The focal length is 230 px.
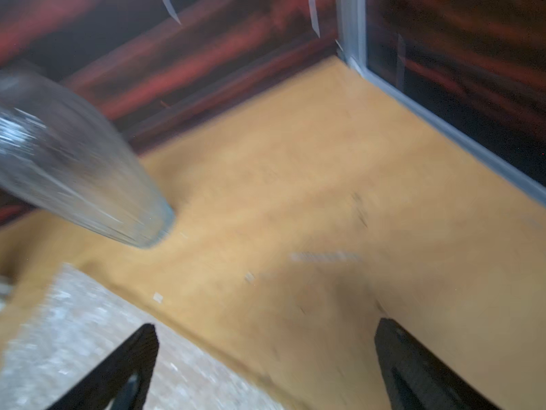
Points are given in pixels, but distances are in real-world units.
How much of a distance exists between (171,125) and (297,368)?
0.465 m

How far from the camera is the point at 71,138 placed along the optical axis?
0.186 meters

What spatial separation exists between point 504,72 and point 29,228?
79.0 cm

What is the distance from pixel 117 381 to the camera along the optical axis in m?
0.072

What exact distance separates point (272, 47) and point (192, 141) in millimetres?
223

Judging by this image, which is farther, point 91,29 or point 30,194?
point 91,29

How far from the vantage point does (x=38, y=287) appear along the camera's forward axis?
12.95 inches

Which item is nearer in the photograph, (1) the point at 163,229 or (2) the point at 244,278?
(2) the point at 244,278

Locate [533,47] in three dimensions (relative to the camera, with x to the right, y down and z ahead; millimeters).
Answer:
(233, -132, 216)

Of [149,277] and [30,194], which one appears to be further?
[149,277]

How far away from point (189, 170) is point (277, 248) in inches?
8.95

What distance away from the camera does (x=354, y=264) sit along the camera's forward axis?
210 millimetres

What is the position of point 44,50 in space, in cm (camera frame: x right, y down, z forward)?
(-36.0, -22.7, 34.1)

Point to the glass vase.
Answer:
(55, 160)

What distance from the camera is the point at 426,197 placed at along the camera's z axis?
227mm

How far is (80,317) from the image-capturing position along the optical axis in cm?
26.8

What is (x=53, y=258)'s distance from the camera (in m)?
0.361

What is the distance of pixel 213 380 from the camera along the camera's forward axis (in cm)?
18.7
